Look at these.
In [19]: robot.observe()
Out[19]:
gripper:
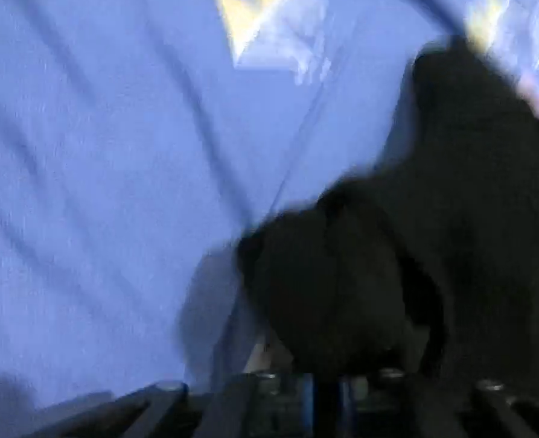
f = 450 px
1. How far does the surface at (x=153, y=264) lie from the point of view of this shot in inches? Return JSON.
{"estimate_in": 6.7}
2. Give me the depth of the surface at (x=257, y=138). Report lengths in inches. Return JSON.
{"estimate_in": 8.7}
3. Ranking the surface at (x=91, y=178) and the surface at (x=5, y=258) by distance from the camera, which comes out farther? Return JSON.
{"estimate": "surface at (x=91, y=178)"}
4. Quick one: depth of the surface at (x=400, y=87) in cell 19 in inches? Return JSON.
{"estimate_in": 12.9}
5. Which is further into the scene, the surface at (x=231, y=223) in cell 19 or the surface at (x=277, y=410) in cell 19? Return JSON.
{"estimate": "surface at (x=231, y=223) in cell 19"}
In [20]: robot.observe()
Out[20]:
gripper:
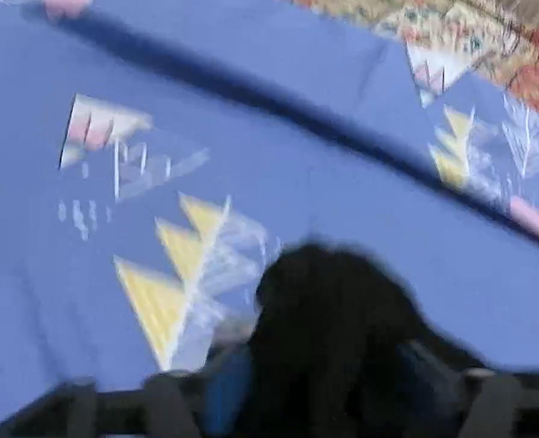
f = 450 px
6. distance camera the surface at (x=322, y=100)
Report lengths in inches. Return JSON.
{"estimate_in": 17.0}
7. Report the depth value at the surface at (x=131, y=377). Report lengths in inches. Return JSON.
{"estimate_in": 7.8}
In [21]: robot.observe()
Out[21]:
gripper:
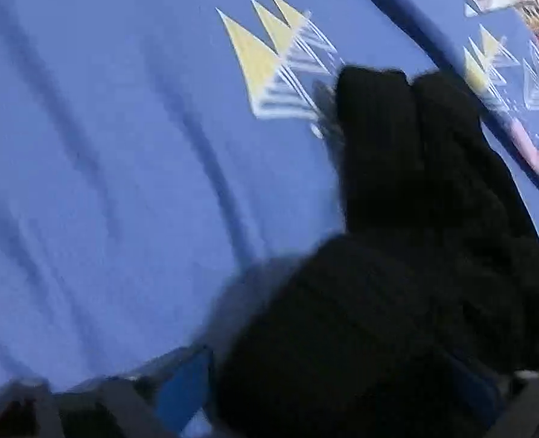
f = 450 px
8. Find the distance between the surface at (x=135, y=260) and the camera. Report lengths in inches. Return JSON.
{"estimate_in": 5.8}
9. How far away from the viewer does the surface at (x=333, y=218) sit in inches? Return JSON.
{"estimate_in": 8.7}
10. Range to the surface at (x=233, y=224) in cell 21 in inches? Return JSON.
{"estimate_in": 7.0}
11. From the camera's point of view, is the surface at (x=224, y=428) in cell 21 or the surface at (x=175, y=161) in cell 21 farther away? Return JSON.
{"estimate": "surface at (x=175, y=161) in cell 21"}
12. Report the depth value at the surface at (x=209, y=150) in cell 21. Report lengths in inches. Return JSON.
{"estimate_in": 7.3}
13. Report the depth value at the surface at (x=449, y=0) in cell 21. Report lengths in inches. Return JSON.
{"estimate_in": 17.3}
